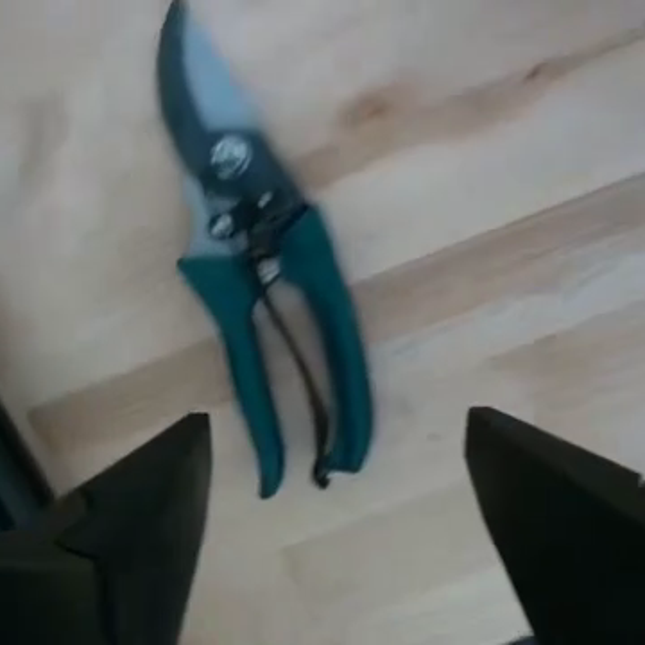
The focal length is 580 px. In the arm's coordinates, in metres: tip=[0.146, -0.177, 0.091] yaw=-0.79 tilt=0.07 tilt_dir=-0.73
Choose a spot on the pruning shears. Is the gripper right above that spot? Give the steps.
Pruning shears: pixel (244, 346)
Going straight down, the gripper lands at: (291, 288)
Error right in the picture ≈ -0.017 m
Error up in the picture ≈ -0.020 m
Picture right, in the arm's axes = (cos(yaw), sin(yaw)) = (cos(-0.79), sin(-0.79)) = (0.704, -0.710)
Picture up, in the arm's axes = (-sin(yaw), cos(yaw)) = (0.710, 0.704)
Move = error right × picture right + error up × picture up = -0.017 × (0.704, -0.710) + (-0.020) × (0.710, 0.704) = (-0.026, -0.002) m
New position = tip + move = (0.146, -0.177) + (-0.026, -0.002) = (0.120, -0.179) m
Length of the move = √((-0.026)² + (-0.002)²) = 0.026 m
Lined up (within 0.02 m)? 0.026 ≥ 0.02, so no
